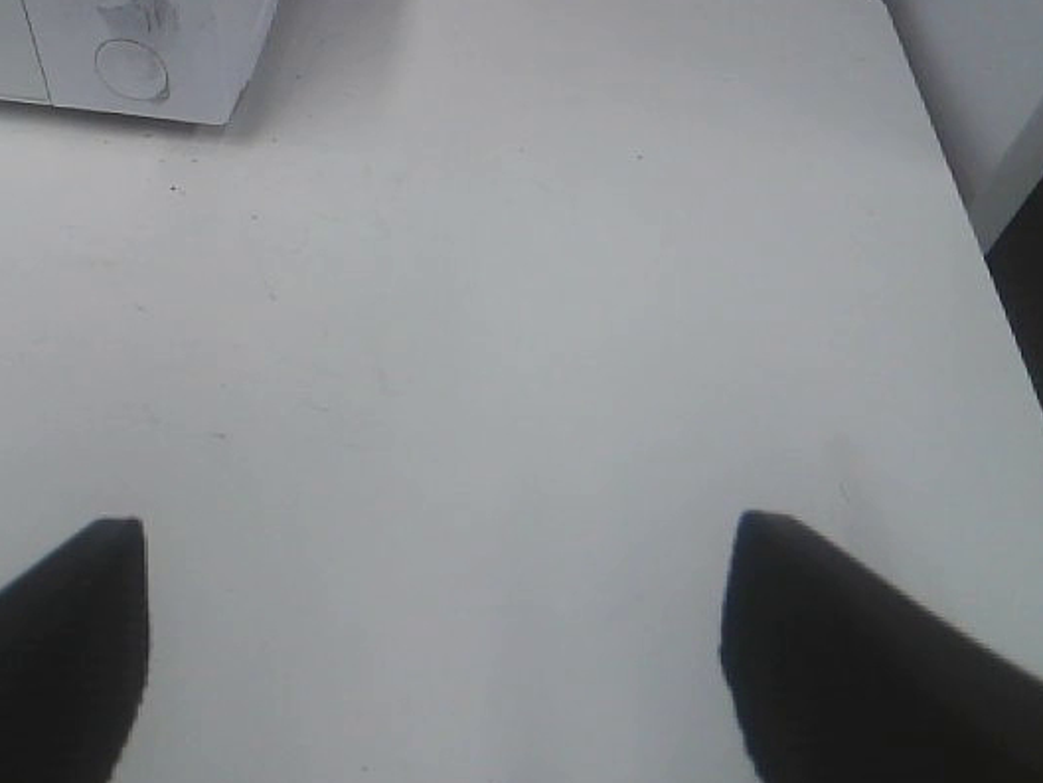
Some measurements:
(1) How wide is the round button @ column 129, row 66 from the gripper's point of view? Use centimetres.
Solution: Around 3.5 cm.
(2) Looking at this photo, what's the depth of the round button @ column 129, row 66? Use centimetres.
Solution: Around 48.9 cm.
